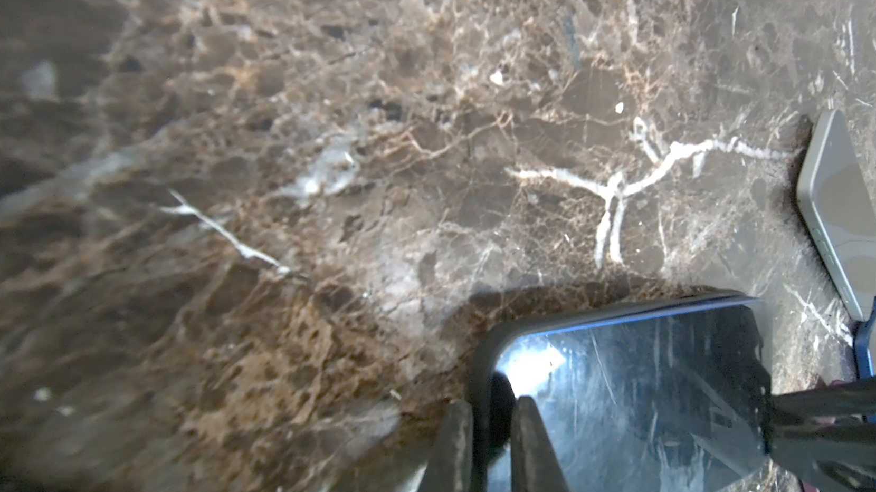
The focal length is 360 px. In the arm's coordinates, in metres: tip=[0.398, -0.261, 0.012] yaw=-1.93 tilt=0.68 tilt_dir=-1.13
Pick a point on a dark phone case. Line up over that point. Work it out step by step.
Dark phone case: pixel (484, 361)
Going straight down, the gripper lands at: (486, 422)
Error right in the image ≈ -0.002 m
Error up in the image ≈ 0.015 m
Image right, in the arm's axes = (cos(yaw), sin(yaw)) = (cos(-1.93), sin(-1.93)) = (-0.352, -0.936)
Image up, in the arm's axes = (-sin(yaw), cos(yaw)) = (0.936, -0.352)
Move = error right × image right + error up × image up = -0.002 × (-0.352, -0.936) + 0.015 × (0.936, -0.352) = (0.015, -0.003) m
Goal = tip + move = (0.398, -0.261) + (0.015, -0.003) = (0.413, -0.264) m
Distance to move = √(0.015² + (-0.003)²) = 0.015 m
Lined up before the move (within 0.02 m)? 0.015 < 0.02, so yes
